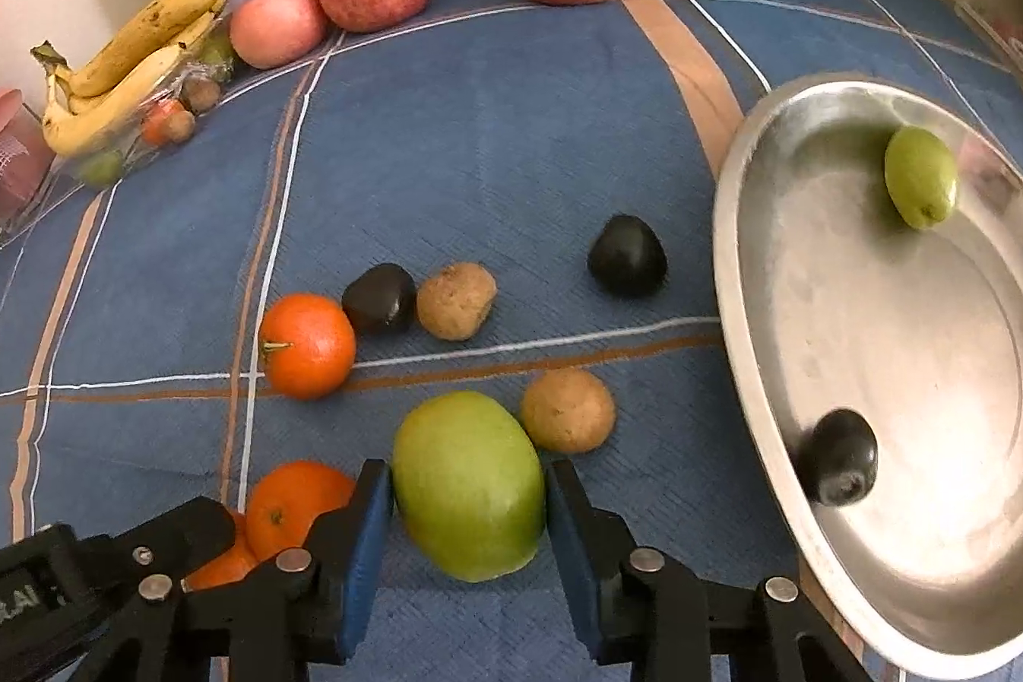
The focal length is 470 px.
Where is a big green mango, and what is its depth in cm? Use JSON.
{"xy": [470, 485], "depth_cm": 10.5}
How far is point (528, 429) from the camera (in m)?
0.13
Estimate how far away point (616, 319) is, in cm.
14.7
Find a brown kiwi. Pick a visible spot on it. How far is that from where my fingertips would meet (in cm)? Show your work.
Where the fingertips would meet: pixel (467, 480), depth ≈ 12.9 cm
Brown kiwi: pixel (457, 300), depth ≈ 14.4 cm
Forward = object depth - fingertip depth = 14.4 - 12.9 = 1.5 cm
Right of the fingertips ≈ -0.3 cm
Down from the fingertips ≈ -5.3 cm
Distance = sqrt(forward^2 + right^2 + down^2) = sqrt(1.5^2 + (-0.3)^2 + (-5.3)^2) = 5.5 cm
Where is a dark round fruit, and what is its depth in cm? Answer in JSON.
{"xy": [840, 458], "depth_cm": 9.4}
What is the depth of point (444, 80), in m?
0.21
